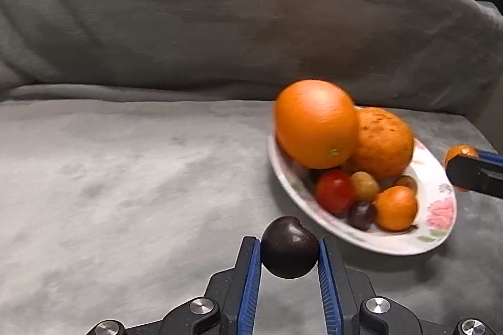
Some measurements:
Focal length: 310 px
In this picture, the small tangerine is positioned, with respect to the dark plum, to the right.
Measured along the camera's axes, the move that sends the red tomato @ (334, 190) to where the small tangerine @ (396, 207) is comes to 5cm to the right, 1cm down and 0cm forward.
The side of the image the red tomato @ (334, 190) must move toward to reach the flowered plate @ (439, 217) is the right.
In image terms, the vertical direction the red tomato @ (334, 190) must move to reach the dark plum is down.
